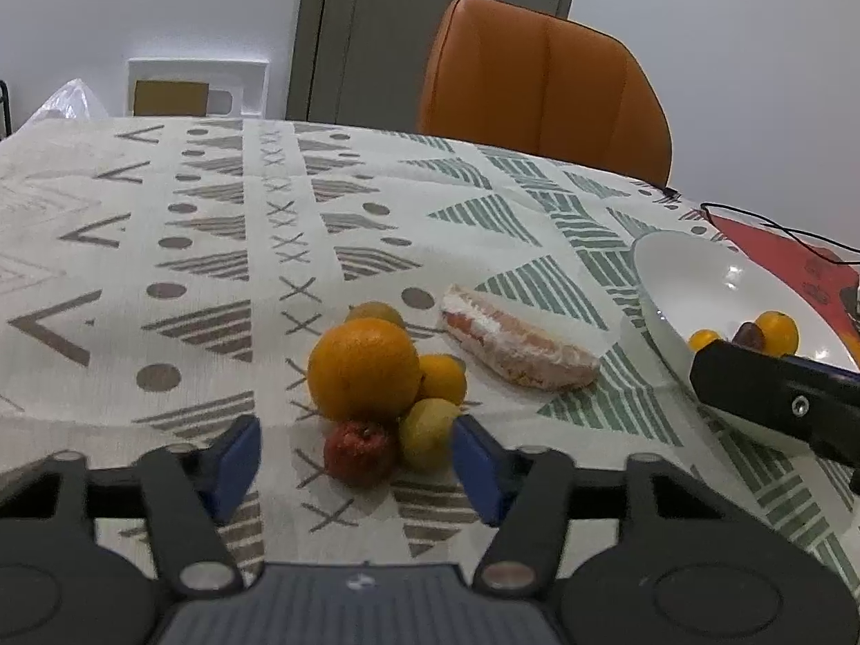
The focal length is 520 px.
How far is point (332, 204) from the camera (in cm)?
33.0
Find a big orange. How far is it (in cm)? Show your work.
Location: (361, 370)
Opposite edges: (307, 369), (420, 369)
Apparent span = 420 - 307 = 113 px
Real span ≈ 4.1 cm
Distance = focal length · real span / apparent span = 520 · 4.1 / 113 = 18.9 cm
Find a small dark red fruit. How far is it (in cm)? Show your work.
Location: (361, 451)
Opposite edges: (323, 455), (397, 455)
Apparent span = 397 - 323 = 74 px
Real span ≈ 2.5 cm
Distance = focal length · real span / apparent span = 520 · 2.5 / 74 = 17.6 cm
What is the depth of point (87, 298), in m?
0.217
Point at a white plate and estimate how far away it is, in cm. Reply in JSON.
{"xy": [695, 283], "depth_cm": 31.0}
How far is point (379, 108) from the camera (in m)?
1.618
